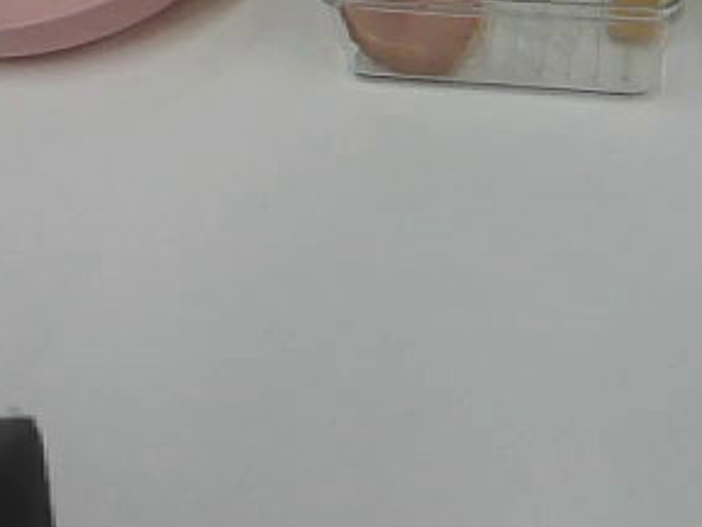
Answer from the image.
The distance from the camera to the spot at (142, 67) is 49.9 cm.
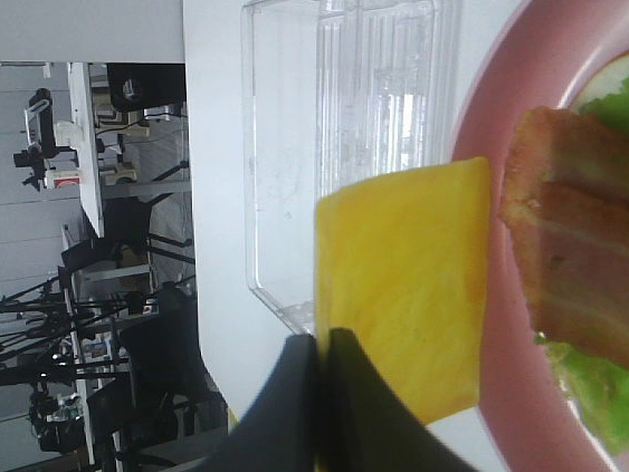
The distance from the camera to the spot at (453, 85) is 25.2 cm.
